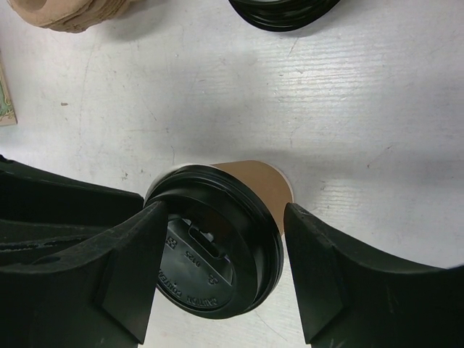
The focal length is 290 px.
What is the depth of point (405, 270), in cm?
6.1
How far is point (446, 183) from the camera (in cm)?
18.3
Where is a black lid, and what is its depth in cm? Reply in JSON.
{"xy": [222, 261], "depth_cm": 14.2}
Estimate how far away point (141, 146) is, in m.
0.29
